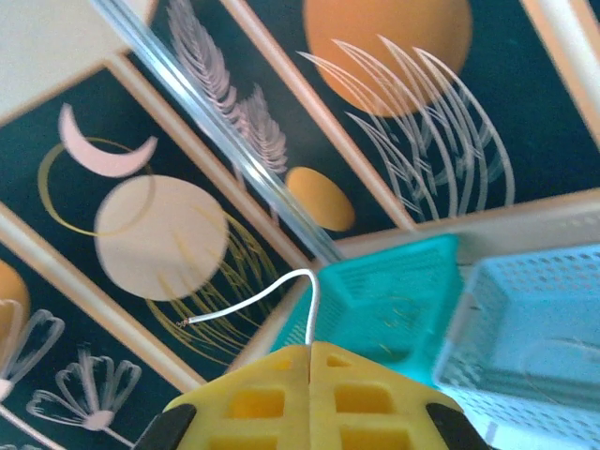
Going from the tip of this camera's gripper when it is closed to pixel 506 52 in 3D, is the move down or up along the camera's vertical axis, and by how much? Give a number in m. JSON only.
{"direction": "up", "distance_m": 0.229}

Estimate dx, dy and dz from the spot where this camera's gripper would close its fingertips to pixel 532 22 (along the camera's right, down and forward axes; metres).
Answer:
(0.236, -0.245, 0.281)

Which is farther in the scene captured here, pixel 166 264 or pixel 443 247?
pixel 166 264

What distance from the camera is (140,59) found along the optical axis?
2.500ft

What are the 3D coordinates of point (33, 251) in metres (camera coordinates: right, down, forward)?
(-0.453, 0.039, 0.624)

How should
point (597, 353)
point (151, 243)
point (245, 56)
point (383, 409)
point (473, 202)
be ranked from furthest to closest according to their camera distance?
point (151, 243)
point (245, 56)
point (473, 202)
point (597, 353)
point (383, 409)

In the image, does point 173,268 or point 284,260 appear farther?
point 284,260

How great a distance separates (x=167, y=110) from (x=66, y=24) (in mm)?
229

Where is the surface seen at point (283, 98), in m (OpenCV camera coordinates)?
(-0.029, -0.233, 0.662)

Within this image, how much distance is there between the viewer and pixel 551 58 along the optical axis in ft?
1.27

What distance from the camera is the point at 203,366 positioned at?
2.443 feet

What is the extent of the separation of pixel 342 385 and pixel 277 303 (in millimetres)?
794

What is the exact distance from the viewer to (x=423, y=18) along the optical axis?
43.2 centimetres

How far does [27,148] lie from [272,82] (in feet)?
1.45

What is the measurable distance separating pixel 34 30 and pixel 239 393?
2.808ft

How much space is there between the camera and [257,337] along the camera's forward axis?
0.81 m

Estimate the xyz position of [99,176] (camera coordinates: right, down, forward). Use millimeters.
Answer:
(-378, -99, 695)

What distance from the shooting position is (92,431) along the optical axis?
630 millimetres

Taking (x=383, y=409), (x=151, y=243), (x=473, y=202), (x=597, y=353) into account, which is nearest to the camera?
(x=383, y=409)

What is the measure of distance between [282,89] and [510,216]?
1.390 feet

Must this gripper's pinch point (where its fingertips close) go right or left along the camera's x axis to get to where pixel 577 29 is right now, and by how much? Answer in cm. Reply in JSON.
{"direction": "right", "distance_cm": 26.9}

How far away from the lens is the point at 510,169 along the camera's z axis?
0.50 m

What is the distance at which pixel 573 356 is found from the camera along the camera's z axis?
1.411 ft

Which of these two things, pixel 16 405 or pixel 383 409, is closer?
pixel 383 409

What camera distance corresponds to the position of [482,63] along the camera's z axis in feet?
1.41

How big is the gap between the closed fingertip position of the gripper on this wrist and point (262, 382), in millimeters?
23

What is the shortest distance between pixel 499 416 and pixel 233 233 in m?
0.58
